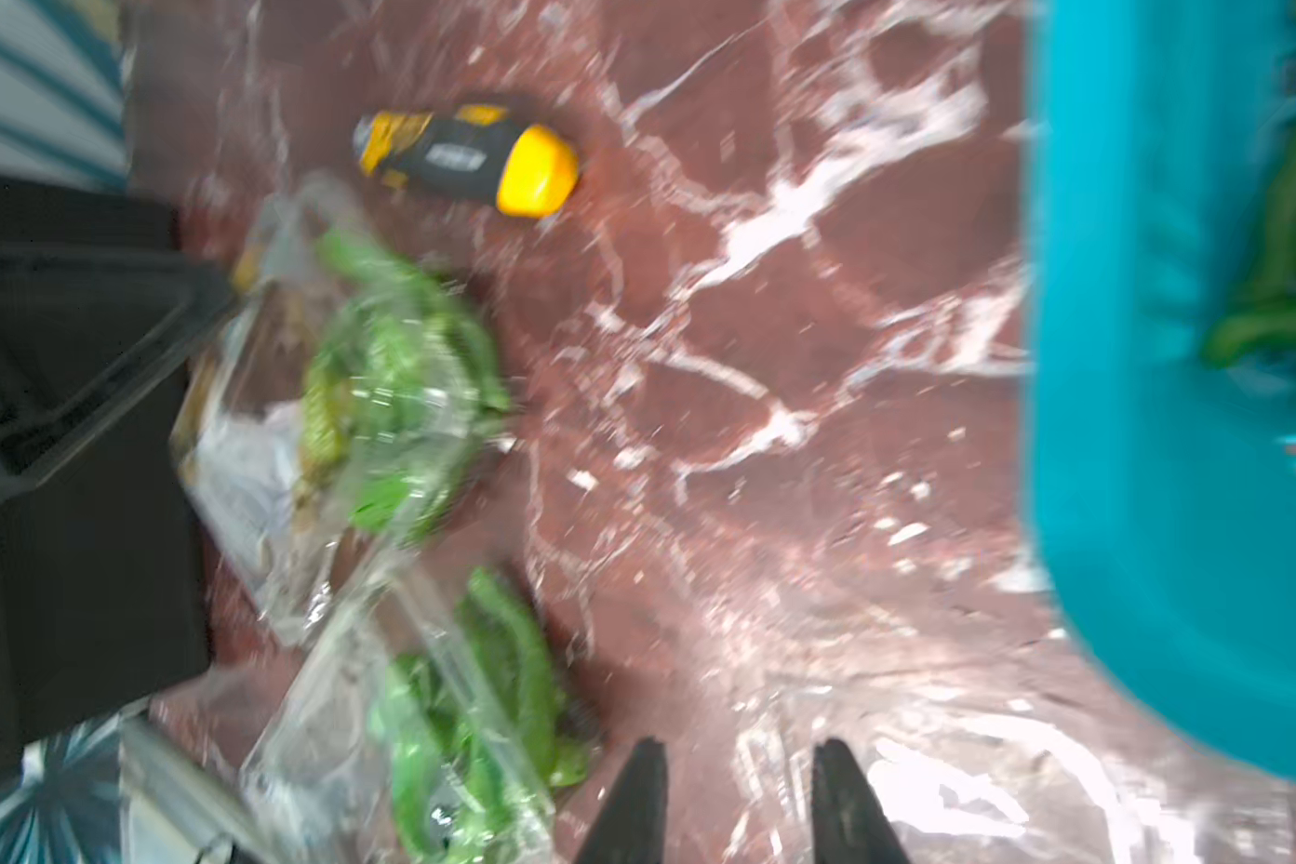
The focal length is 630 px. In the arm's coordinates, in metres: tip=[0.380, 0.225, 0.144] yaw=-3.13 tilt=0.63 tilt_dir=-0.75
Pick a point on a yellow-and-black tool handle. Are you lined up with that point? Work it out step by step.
Yellow-and-black tool handle: at (467, 153)
Where the gripper would land if lowered vertically: (920, 562)
Error right in the image: about -0.185 m
Error up in the image: about 0.145 m
Image right, in the arm's axes = (cos(yaw), sin(yaw)) = (cos(-3.13), sin(-3.13)) = (-1.000, -0.012)
Image up, in the arm's axes = (-sin(yaw), cos(yaw)) = (0.012, -1.000)
Move = error right * image right + error up * image up = -0.185 * (-1.000, -0.012) + 0.145 * (0.012, -1.000) = (0.187, -0.143) m
Target = tip + move = (0.380, 0.225) + (0.187, -0.143) = (0.567, 0.082) m
Distance to move = sqrt(0.187^2 + (-0.143)^2) = 0.235 m
Lined up (within 0.02 m)? 0.235 >= 0.02, so no
